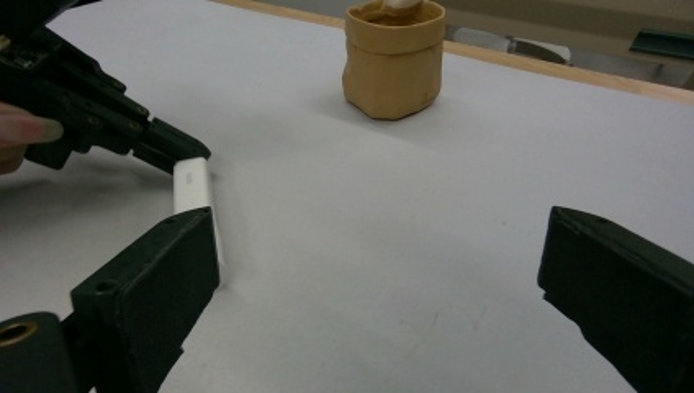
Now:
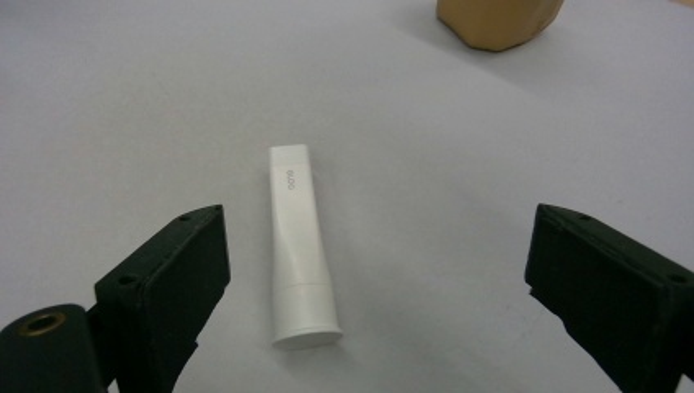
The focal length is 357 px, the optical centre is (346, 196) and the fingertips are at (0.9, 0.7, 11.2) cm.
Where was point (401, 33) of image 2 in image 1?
[313, 113]
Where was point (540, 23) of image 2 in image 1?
[425, 94]
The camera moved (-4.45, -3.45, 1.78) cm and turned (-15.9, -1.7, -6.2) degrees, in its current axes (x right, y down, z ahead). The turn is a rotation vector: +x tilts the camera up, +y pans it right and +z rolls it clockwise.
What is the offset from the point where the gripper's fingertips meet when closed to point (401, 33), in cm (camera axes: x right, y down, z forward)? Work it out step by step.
In image 1: (313, 113)
Lens distortion: small
Corrected for the turn = (313, 113) rotated by (15.9, 1.7, 6.2) degrees = (337, -4)
Disparity in x = 337 - 401 = -64 px
Pixels from centre = 337 - 346 = -9 px
Depth = (focal length * move right - pixels from centre * move ahead) / disparity = (357 * (-4.45) - (-9) * 1.78) / (-64) = (-1588.65 - (-16.02)) / (-64) = -1572.63 / (-64) = 24.6 cm
Right of the camera = (x - centre x) * depth / focal length = (401 - 346) * 24.6 / 357 = 3.8 cm
Down from the camera = (y - centre y) * depth / focal length = (33 - 196) * 24.6 / 357 = -11.2 cm
From the fingertips = (right, down, depth) - fingertips = (3.8, -11.2, 24.6) - (0.9, 0.7, 11.2) = (2.9, -11.9, 13.4) cm
If I closed now, would that point be between the fingertips? no
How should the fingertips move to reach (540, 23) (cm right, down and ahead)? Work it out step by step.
In image 1: (425, 94)
Lens distortion: small
Corrected for the turn = (425, 94) rotated by (15.9, 1.7, 6.2) degrees = (465, -15)
Disparity in x = 465 - 540 = -75 px
Pixels from centre = 465 - 346 = 119 px
Depth = (focal length * move right - pixels from centre * move ahead) / disparity = (357 * (-4.45) - 119 * 1.78) / (-75) = (-1588.65 - 211.82) / (-75) = -1800.47 / (-75) = 24.0 cm
Right of the camera: about 13.2 cm
Down from the camera: about -11.7 cm
From the fingertips = (right, down, depth) - fingertips = (13.2, -11.7, 24.0) - (0.9, 0.7, 11.2) = (12.3, -12.4, 12.8) cm
If I closed now, would that point be between the fingertips? no
